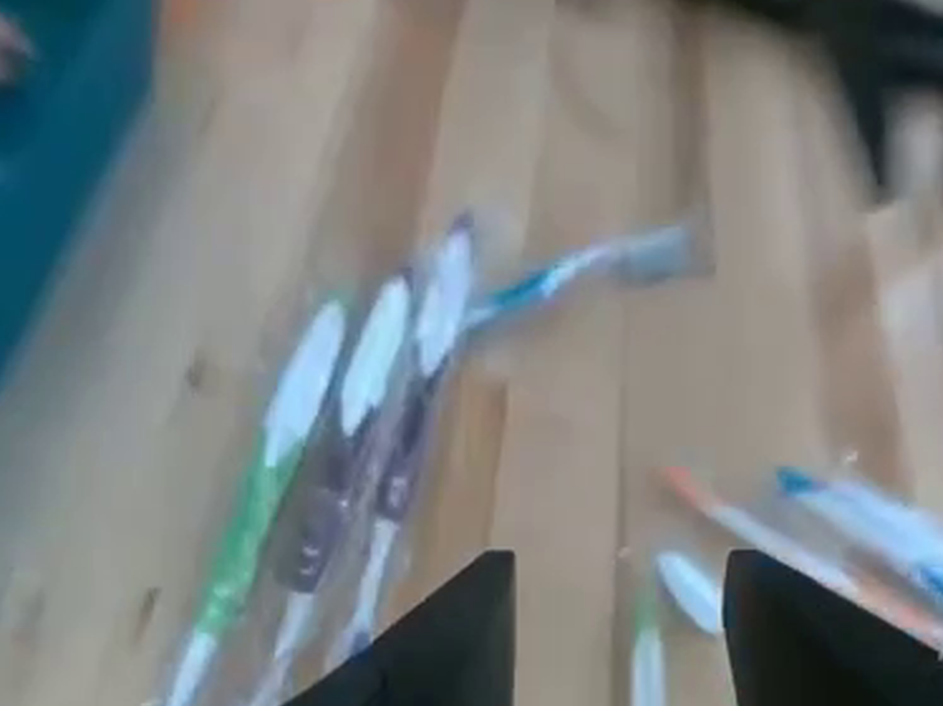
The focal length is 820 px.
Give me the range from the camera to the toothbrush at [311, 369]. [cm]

25.6 cm.

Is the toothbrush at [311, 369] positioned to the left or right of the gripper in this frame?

Left.

